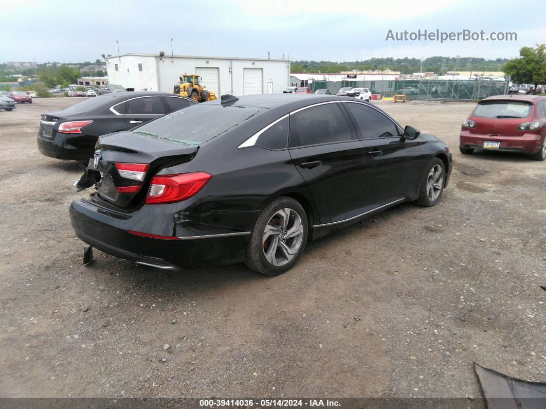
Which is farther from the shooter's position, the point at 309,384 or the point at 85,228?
the point at 85,228

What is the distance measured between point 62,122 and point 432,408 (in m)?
7.23

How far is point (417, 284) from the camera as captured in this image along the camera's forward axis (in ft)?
11.9

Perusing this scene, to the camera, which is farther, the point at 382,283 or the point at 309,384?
the point at 382,283

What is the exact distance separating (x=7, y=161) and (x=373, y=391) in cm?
898

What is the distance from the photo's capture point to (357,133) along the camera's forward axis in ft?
14.5

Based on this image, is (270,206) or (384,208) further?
(384,208)

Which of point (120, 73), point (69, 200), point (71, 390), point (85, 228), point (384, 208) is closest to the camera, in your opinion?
point (71, 390)

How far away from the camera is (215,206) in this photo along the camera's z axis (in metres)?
3.11

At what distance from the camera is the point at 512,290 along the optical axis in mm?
3533

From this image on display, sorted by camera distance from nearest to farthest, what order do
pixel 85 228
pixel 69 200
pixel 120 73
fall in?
pixel 85 228 → pixel 69 200 → pixel 120 73

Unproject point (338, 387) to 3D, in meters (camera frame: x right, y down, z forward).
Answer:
(0.39, 1.10, 2.44)

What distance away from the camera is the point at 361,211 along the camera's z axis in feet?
14.7

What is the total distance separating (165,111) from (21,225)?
13.4 ft

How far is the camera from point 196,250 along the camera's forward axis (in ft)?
10.2

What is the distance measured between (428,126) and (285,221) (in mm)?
14421

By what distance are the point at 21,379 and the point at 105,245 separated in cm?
110

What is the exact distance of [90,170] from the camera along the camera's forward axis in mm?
3721

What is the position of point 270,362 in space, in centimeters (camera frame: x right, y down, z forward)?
(-2, 104, 265)

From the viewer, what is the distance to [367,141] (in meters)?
4.46

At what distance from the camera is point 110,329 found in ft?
9.72

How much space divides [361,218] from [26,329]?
3.26m

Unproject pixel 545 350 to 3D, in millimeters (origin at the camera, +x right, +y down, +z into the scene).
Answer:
(1862, 994, 2762)
